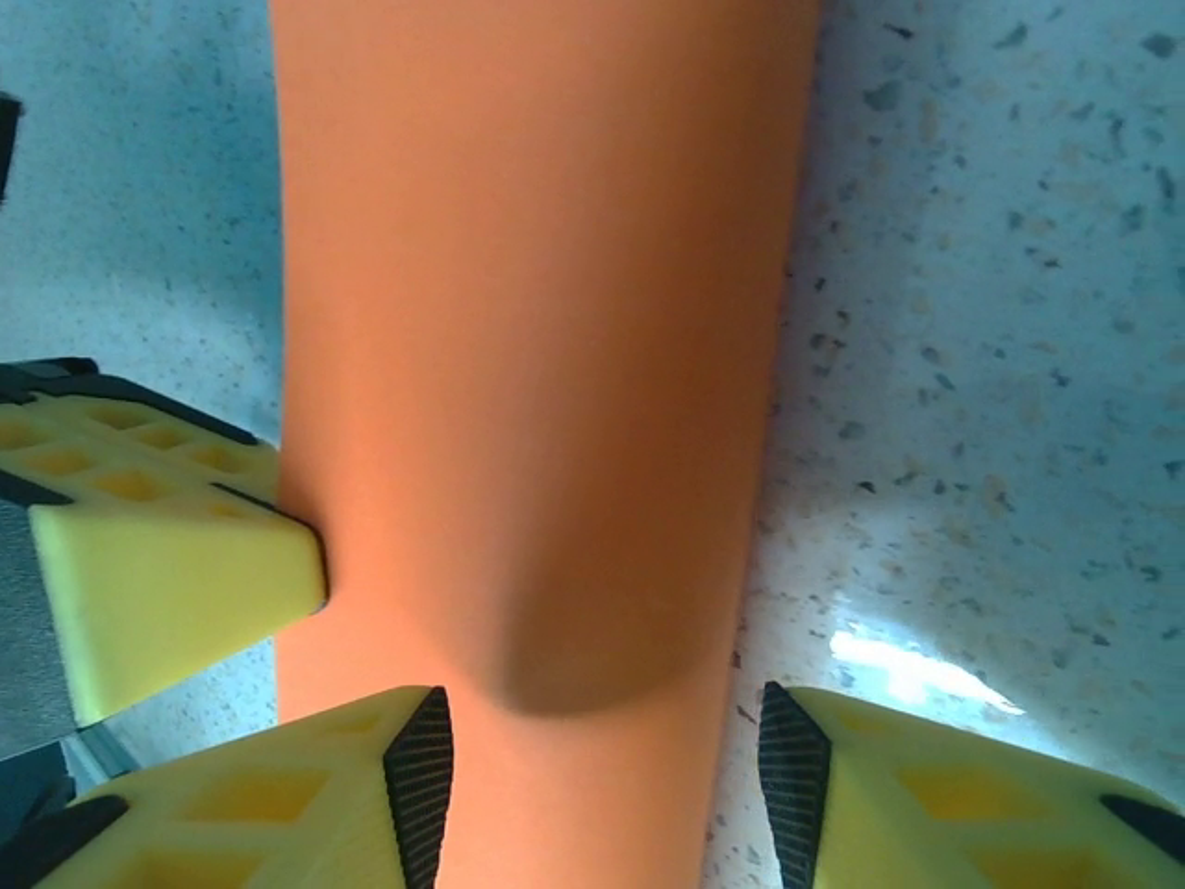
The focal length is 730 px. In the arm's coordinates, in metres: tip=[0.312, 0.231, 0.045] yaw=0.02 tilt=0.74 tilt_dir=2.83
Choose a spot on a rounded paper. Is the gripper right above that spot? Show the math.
Rounded paper: pixel (537, 334)
Going straight down, the gripper lands at: (699, 655)
Gap right in the picture ≈ -0.016 m
Gap up in the picture ≈ 0.048 m
Picture right, in the arm's axes = (cos(yaw), sin(yaw)) = (cos(0.02), sin(0.02)) = (1.000, 0.020)
Picture up, in the arm's axes = (-sin(yaw), cos(yaw)) = (-0.020, 1.000)
Move = gap right × picture right + gap up × picture up = -0.016 × (1.000, 0.020) + 0.048 × (-0.020, 1.000) = (-0.017, 0.048) m
New position = tip + move = (0.312, 0.231) + (-0.017, 0.048) = (0.295, 0.279) m
Distance to move = √((-0.017)² + 0.048²) = 0.051 m
Lined up (within 0.02 m)? 0.051 ≥ 0.02, so no
